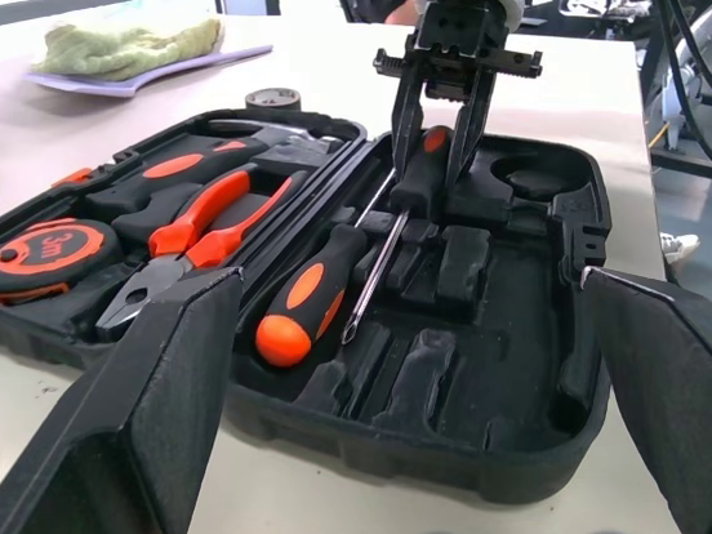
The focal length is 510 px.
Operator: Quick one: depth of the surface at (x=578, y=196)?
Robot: The depth is 27 cm.
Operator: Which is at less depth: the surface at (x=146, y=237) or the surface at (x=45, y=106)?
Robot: The surface at (x=146, y=237) is nearer the lens.
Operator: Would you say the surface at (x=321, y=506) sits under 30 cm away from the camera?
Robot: yes
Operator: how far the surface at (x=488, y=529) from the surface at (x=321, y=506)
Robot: 5 cm or so.
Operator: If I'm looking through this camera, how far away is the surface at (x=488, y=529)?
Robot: I'd estimate 15 cm.
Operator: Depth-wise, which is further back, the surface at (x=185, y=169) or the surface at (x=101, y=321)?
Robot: The farther one is the surface at (x=185, y=169).
